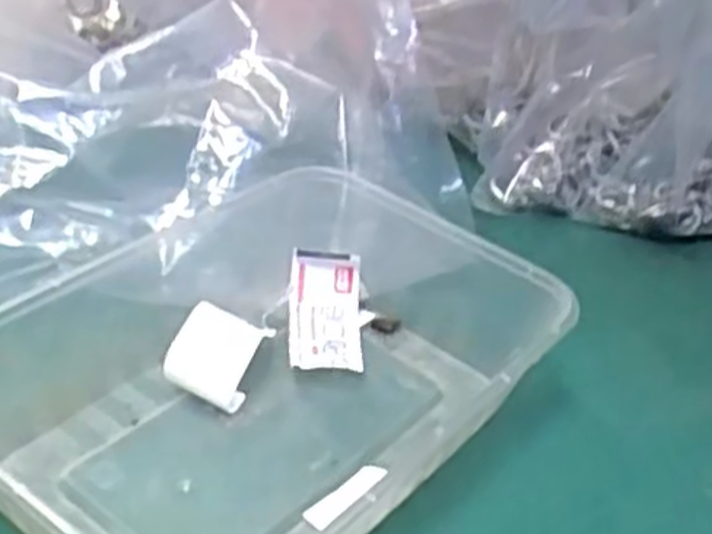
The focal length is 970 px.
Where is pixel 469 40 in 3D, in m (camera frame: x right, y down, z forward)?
(0.063, -0.127, 0.548)

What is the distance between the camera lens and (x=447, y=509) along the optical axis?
1.138 ft

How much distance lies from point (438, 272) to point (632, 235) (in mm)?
128

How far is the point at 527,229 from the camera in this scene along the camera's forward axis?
0.523m

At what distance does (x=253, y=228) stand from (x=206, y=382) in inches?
3.55

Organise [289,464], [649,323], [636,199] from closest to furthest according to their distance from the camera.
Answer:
[289,464], [649,323], [636,199]

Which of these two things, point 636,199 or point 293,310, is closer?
point 293,310

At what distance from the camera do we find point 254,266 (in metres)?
0.447

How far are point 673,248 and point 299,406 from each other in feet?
0.786

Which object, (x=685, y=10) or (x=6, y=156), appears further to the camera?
(x=685, y=10)

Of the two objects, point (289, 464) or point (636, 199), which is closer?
point (289, 464)

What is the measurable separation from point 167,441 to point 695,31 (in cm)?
33.2

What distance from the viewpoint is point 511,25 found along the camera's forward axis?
537 millimetres

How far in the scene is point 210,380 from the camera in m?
0.376

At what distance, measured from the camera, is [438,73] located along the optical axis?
56.4 cm

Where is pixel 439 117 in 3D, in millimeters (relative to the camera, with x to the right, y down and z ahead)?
(49, -88, 575)

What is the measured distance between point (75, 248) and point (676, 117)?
0.303m

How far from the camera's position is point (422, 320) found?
0.438 m

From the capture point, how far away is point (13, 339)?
350 mm

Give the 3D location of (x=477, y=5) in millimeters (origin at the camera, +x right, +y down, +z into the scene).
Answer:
(66, -142, 530)

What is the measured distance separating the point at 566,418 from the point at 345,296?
4.20 inches

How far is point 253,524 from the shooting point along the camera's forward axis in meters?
0.328

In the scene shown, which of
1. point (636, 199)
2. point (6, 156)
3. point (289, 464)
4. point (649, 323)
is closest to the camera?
point (289, 464)
